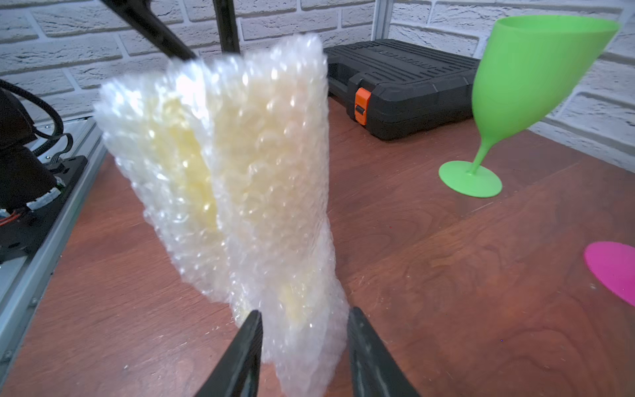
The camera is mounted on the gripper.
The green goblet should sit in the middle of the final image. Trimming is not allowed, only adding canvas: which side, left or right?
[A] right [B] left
[A]
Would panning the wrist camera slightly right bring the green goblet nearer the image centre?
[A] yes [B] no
[A]
